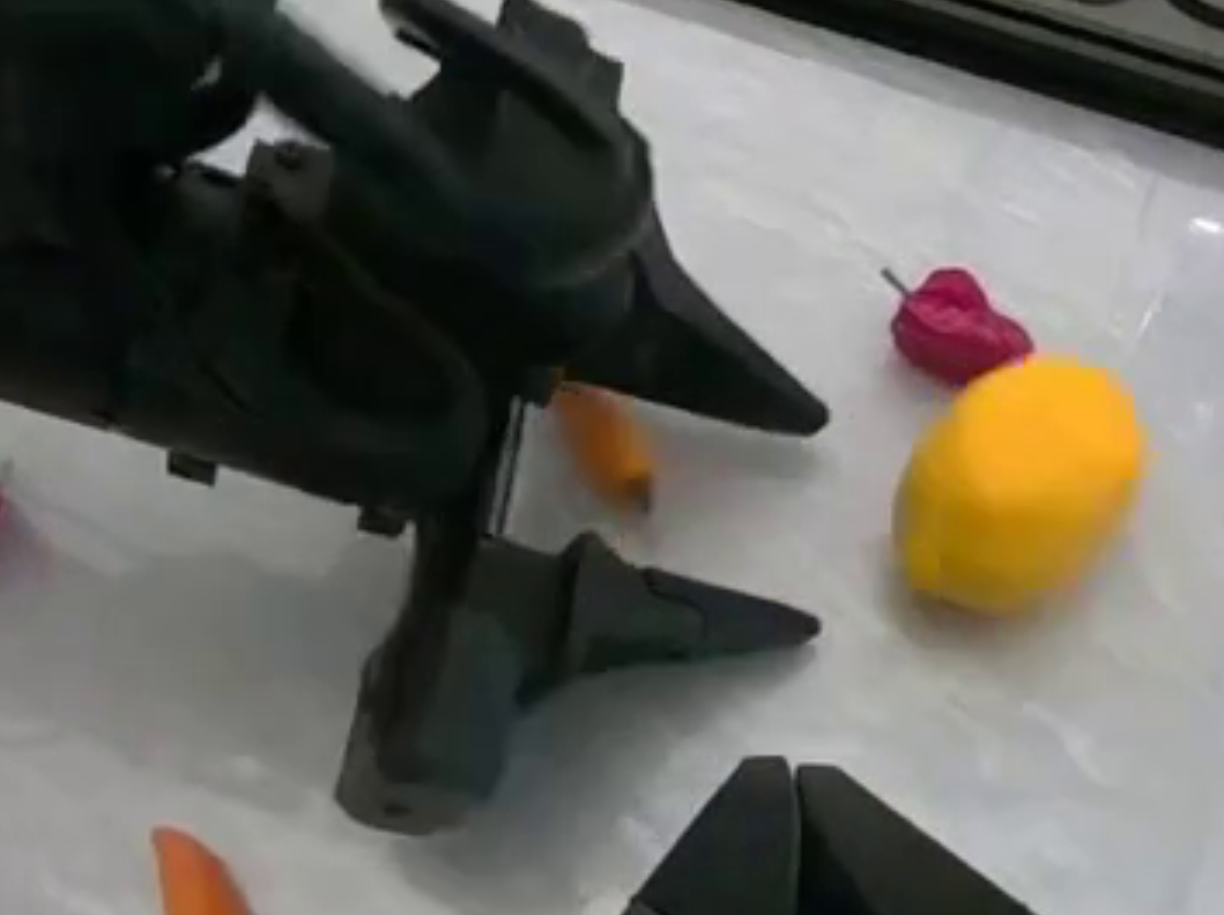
Q1. A pointer held at the yellow lemon should indicate the thin orange carrot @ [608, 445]. Which way in the image does it aim horizontally, left or right?
A1. left

Q2. To slide the thin orange carrot away from the yellow lemon, which way do I push it, left or right, from the camera's view?
A2. left

